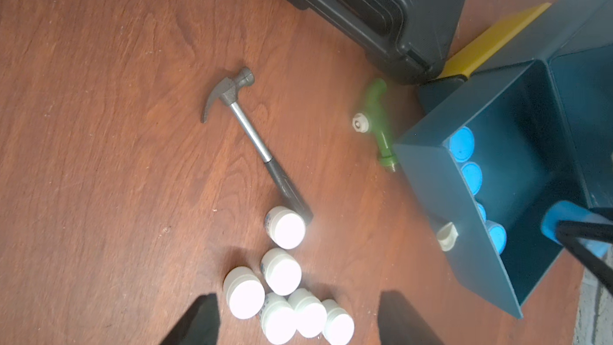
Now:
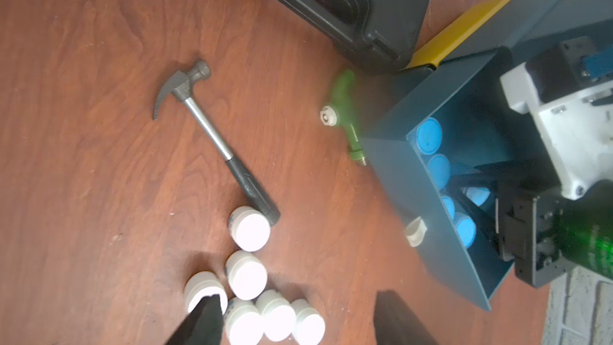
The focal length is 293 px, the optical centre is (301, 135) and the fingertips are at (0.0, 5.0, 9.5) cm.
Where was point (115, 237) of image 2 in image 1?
[164, 230]
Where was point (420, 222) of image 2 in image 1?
[452, 228]
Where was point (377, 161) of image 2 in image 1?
[409, 167]
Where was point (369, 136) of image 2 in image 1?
[403, 143]
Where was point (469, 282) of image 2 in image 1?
[500, 288]
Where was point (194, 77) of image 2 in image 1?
[239, 84]
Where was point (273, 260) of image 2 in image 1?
[305, 260]
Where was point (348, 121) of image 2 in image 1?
[379, 128]
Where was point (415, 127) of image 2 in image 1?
[451, 134]
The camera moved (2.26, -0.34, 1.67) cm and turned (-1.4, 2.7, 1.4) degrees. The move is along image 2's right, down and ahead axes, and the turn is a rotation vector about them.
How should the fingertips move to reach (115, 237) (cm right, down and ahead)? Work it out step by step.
Match in image 1: (164, 230)
Lens distortion: small
Without the rotation = (164, 230) rotated by (1.4, -2.7, -1.4) degrees = (150, 228)
Disparity in x = 150 - 115 = 35 px
Pixels from centre = 150 - 301 = -151 px
Depth = (focal length * move right - pixels from centre * move ahead) / disparity = (293 * 2.26 - (-151) * 1.67) / 35 = (662.18 - (-252.17)) / 35 = 914.35 / 35 = 26.1 cm
Right of the camera: about -16.6 cm
Down from the camera: about 8.6 cm
From the fingertips = (right, down, depth) - fingertips = (-16.6, 8.6, 26.1) - (0.0, 5.0, 9.5) = (-16.6, 3.6, 16.6) cm
Between the fingers? no
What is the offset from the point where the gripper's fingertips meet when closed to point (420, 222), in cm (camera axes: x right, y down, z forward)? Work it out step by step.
Match in image 1: (452, 228)
Lens distortion: small
Without the rotation = (452, 228) rotated by (1.4, -2.7, -1.4) degrees = (436, 215)
Disparity in x = 436 - 420 = 16 px
Pixels from centre = 436 - 301 = 135 px
Depth = (focal length * move right - pixels from centre * move ahead) / disparity = (293 * 2.26 - 135 * 1.67) / 16 = (662.18 - 225.45) / 16 = 436.73 / 16 = 27.3 cm
Right of the camera: about 11.1 cm
Down from the camera: about 7.6 cm
From the fingertips = (right, down, depth) - fingertips = (11.1, 7.6, 27.3) - (0.0, 5.0, 9.5) = (11.1, 2.6, 17.8) cm
Between the fingers? no
